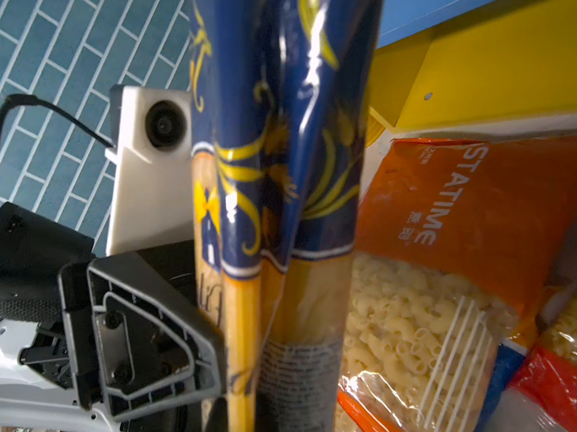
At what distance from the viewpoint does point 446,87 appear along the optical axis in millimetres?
413

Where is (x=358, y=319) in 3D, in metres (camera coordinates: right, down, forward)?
(0.056, 0.082, 0.281)

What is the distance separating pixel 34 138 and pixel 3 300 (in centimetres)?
51.2

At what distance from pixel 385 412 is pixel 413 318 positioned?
65mm

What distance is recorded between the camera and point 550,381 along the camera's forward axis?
22.4 cm

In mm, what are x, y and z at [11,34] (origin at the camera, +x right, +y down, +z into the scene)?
(-474, -292, 488)

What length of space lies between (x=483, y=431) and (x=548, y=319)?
3.55 inches

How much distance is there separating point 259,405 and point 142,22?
27.94 inches

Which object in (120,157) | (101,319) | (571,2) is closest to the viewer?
(101,319)

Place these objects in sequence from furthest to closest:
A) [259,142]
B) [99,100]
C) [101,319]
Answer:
1. [99,100]
2. [101,319]
3. [259,142]

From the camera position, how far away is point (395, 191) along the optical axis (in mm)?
331

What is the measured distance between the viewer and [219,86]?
6.0 centimetres

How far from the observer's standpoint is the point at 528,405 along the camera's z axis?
250 mm

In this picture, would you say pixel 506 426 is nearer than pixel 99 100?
Yes

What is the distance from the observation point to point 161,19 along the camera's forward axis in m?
0.613

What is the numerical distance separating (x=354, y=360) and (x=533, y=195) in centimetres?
16.8

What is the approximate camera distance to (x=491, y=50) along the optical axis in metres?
0.388

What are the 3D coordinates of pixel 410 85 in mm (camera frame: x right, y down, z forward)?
(150, -156, 451)

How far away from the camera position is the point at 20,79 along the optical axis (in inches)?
19.82

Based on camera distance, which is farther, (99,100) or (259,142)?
(99,100)

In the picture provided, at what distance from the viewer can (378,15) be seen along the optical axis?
0.063 meters

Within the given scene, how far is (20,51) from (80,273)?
2.008 feet

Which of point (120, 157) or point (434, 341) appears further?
point (434, 341)
